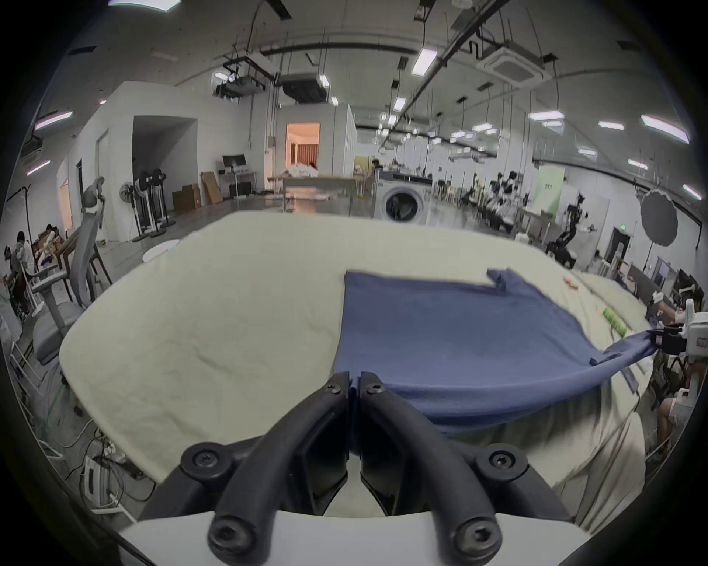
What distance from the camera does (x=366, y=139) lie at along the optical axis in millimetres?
7014

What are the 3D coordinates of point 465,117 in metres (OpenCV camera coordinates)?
(4.393, -6.605, 5.762)

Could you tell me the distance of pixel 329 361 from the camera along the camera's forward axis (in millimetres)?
303

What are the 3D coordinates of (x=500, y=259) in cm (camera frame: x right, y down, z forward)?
(64.4, -10.8, 77.5)

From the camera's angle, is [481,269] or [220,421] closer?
[220,421]

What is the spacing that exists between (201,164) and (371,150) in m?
6.052

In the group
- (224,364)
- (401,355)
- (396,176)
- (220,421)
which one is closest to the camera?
(220,421)

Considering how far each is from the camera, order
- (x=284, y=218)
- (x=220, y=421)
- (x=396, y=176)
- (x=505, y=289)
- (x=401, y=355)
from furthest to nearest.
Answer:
(x=396, y=176) → (x=284, y=218) → (x=505, y=289) → (x=401, y=355) → (x=220, y=421)

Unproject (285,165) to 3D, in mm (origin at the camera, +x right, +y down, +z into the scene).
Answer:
(-2367, -4043, 6174)

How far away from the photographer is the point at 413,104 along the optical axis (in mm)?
5309

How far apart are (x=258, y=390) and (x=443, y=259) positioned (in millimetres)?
670

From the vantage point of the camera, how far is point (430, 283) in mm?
521

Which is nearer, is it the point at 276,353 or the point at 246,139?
the point at 276,353

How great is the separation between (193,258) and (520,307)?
994mm

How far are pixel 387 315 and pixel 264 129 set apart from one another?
7.152 metres

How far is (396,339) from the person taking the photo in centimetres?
35.4

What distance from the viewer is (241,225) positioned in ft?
2.766

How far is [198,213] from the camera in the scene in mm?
3618

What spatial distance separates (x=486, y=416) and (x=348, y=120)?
7.724 meters

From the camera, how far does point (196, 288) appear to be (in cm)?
41.5

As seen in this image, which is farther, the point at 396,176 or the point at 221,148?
the point at 221,148

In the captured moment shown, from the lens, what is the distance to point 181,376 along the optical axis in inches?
8.81

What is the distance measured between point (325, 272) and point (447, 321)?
1.044ft
